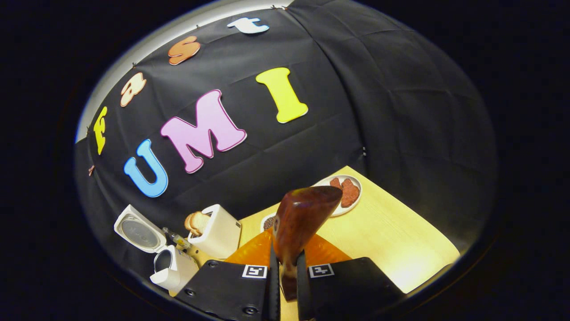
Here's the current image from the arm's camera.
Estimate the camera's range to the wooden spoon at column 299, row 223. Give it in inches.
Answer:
2.6 in.
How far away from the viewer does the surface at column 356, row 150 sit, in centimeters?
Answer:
82.9 cm.
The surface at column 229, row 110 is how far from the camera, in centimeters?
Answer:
56.5 cm.
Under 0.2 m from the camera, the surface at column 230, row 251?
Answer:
No.
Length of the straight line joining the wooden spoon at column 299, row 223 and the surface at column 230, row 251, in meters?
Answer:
0.500 m.
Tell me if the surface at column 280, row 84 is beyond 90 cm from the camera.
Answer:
No.
